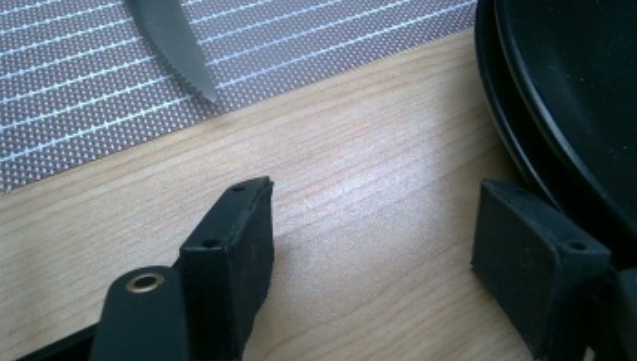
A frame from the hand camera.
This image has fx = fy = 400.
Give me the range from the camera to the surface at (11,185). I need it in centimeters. 12.1
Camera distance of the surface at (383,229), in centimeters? 11.1
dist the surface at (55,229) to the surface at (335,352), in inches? 3.3
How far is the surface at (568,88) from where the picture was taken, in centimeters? 10.7
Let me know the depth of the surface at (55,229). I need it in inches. 4.5
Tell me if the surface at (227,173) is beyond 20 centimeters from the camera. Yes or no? No
